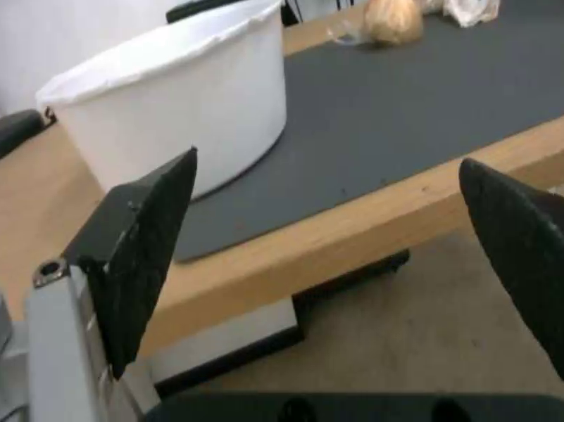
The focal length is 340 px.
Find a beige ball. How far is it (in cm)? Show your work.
Location: (393, 16)
Endpoints: (364, 11), (420, 11)
Apparent size = 420 - 364 = 56 px
Physical size ≈ 7.6 cm
Distance from the camera = focal length × physical size / apparent size = 340 × 7.6 / 56 = 46.1 cm
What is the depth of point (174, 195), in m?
0.109
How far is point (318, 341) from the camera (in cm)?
111.6
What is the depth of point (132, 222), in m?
0.085
